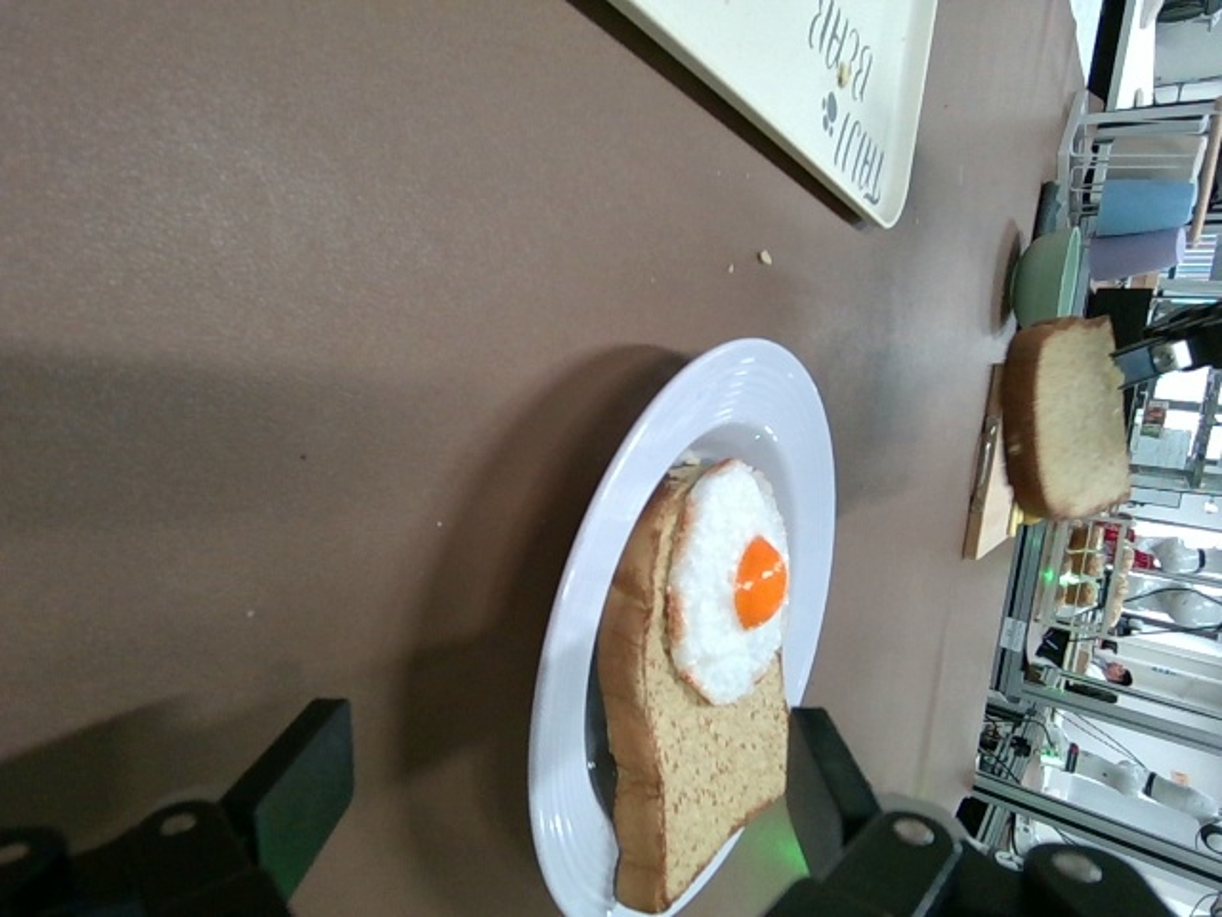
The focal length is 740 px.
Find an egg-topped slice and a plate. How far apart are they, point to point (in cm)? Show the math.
Egg-topped slice: at (728, 587), depth ≈ 26.6 cm
Plate: at (745, 402), depth ≈ 27.1 cm
Offset in the image plane ≈ 6.7 cm
Depth offset = 27.1 - 26.6 = 0.5 cm
Straight-line distance = √(offset in the image plane² + depth offset²) = √(6.7² + 0.5²) = 6.7 cm
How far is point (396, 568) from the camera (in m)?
0.192
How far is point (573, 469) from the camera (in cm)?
24.6
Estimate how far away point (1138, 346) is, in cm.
40.9
